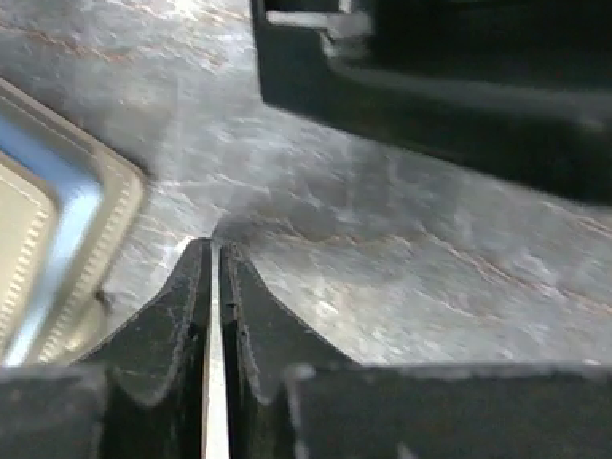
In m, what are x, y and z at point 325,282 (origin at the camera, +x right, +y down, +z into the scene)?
(0.004, 0.013, 0.155)

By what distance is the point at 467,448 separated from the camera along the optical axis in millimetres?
34

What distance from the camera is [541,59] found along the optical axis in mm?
69

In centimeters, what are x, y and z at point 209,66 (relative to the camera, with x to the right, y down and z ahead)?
(-2.2, -3.7, 13.6)

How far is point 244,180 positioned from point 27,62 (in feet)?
0.198

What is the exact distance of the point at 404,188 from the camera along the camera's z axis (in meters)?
0.142

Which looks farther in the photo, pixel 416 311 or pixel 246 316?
pixel 416 311

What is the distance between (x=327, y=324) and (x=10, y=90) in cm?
9.8

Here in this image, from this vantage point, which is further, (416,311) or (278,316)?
(416,311)

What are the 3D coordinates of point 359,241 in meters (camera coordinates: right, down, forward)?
(0.012, 0.003, 0.149)

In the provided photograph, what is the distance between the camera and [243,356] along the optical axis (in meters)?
0.084

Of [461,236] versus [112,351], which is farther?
[461,236]

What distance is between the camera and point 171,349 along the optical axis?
0.085 m

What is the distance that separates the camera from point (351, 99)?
0.083 m

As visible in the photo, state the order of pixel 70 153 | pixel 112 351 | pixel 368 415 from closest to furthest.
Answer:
1. pixel 368 415
2. pixel 112 351
3. pixel 70 153

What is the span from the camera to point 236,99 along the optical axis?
0.139 metres

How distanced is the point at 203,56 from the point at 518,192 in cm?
7.4

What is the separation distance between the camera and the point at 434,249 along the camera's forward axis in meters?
0.147

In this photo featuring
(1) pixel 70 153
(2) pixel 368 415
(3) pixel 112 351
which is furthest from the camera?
(1) pixel 70 153

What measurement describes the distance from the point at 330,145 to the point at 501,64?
7.2cm

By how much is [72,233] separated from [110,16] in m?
0.050

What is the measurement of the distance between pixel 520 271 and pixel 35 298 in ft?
0.361

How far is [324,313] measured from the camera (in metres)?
0.159
